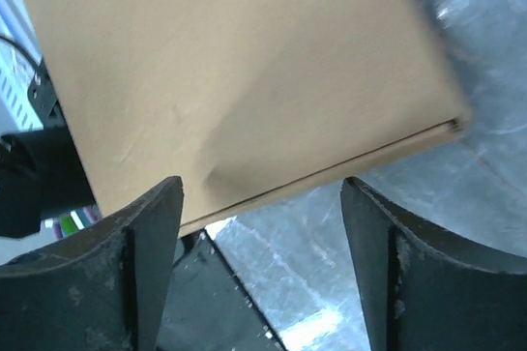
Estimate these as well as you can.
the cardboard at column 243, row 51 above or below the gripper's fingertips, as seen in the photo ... above
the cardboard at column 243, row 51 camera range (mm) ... 147
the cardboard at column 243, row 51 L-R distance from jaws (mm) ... left: 6
